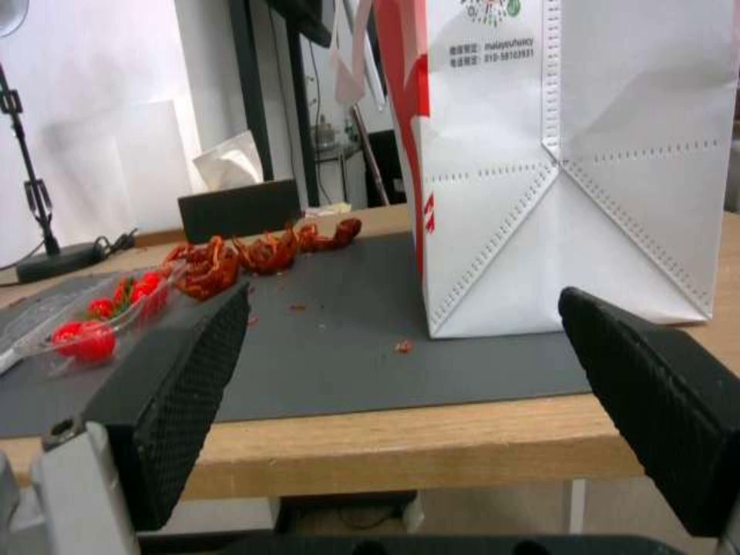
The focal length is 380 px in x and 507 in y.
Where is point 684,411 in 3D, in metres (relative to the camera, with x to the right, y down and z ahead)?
(0.061, 0.020, 0.074)

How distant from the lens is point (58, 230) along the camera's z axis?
0.950 meters

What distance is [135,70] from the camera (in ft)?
2.762

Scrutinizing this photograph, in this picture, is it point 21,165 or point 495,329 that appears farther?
point 21,165

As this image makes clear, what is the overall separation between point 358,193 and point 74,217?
1.766 metres

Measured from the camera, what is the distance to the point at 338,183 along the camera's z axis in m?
1.931

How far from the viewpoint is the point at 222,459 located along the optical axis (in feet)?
0.758

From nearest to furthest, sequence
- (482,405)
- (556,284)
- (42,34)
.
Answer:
(482,405), (556,284), (42,34)

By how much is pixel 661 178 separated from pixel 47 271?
0.972 meters

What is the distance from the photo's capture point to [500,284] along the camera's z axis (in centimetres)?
29.1

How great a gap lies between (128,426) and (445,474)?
0.183 m

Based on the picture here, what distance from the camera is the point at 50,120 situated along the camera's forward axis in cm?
88.6

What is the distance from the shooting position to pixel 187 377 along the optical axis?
0.083 m

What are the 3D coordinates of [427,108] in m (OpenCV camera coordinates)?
(0.039, -0.093, 0.270)

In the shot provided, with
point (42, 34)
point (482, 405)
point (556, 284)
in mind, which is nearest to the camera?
point (482, 405)

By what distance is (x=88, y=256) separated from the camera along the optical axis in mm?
777

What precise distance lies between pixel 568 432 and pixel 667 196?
6.05 inches

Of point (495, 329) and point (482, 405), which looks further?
point (495, 329)

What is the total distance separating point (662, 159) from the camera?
25.4 cm

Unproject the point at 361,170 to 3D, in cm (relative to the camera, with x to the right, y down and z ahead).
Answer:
(-8.3, -58.1, 267.5)

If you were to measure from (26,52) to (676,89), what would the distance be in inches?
47.29

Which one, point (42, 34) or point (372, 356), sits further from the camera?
point (42, 34)

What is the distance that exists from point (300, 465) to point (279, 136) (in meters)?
1.091
